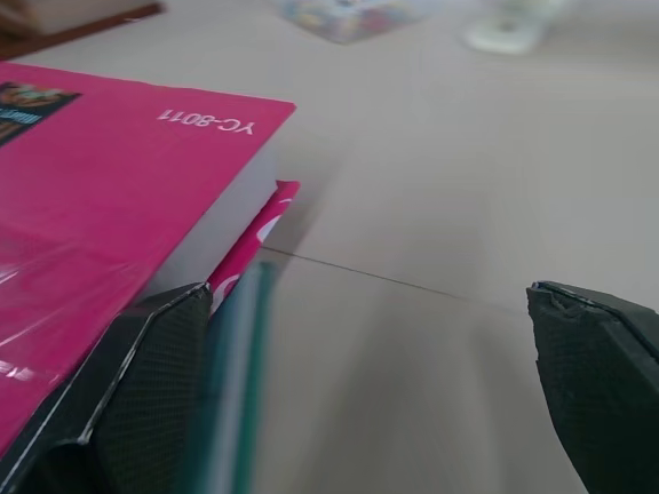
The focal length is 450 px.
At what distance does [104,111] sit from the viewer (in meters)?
0.152

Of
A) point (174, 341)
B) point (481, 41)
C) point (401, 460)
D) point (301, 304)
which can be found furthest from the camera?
point (481, 41)

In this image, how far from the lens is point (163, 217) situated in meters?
0.109

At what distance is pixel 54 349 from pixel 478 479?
0.314 ft

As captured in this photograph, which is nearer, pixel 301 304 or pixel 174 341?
pixel 174 341

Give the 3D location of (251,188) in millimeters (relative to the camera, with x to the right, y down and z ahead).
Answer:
(-23, -17, 133)

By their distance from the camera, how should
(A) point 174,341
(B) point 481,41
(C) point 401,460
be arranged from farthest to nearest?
(B) point 481,41, (C) point 401,460, (A) point 174,341

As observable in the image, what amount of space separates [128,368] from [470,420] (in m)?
0.090

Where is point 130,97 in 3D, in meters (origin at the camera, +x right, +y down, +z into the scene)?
(-0.070, -0.053, 0.158)

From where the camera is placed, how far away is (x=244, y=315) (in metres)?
0.140

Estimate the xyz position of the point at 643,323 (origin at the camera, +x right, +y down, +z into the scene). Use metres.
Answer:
(0.050, 0.012, 0.071)

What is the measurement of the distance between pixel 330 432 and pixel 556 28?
1.056 feet

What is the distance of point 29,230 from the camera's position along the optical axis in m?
0.108

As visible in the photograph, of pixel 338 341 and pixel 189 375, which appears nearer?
pixel 189 375

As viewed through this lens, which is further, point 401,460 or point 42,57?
point 42,57

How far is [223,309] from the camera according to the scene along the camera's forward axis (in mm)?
139

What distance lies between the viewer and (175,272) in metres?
0.105

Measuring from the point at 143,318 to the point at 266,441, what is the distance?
0.064 meters

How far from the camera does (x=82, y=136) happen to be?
5.52 inches

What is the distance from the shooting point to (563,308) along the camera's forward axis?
3.44 inches

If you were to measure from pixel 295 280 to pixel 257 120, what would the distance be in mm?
58

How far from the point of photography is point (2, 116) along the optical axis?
15.2 cm
